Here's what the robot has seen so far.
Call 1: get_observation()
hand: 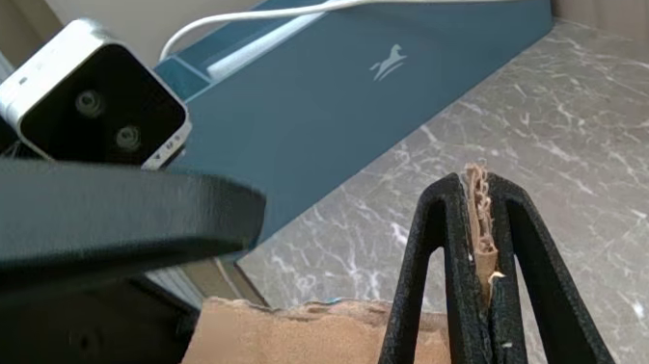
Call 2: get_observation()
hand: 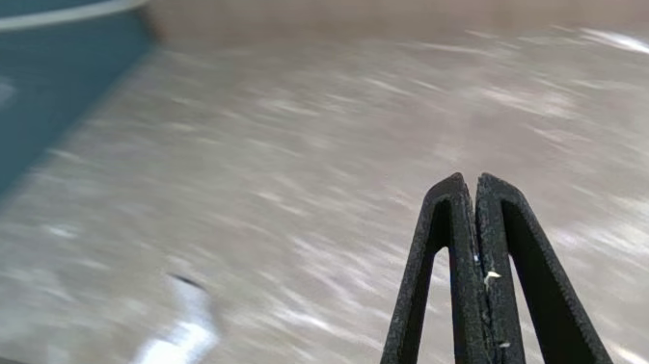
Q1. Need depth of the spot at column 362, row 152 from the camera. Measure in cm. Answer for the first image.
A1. 70.4 centimeters

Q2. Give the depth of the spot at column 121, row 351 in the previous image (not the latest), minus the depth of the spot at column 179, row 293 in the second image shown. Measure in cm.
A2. -38.4 centimeters

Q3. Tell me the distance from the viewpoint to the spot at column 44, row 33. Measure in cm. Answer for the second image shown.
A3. 82.3 centimeters

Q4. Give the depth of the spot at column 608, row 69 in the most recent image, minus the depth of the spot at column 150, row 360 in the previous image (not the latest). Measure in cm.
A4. 42.2 centimeters

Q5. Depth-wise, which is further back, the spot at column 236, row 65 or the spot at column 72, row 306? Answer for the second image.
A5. The spot at column 236, row 65

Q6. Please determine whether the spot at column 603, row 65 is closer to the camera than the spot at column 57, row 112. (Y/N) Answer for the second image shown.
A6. Y

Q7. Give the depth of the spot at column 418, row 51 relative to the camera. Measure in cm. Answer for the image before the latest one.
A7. 69.2 centimeters

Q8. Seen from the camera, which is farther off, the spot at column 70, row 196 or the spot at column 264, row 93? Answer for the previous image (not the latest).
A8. The spot at column 264, row 93

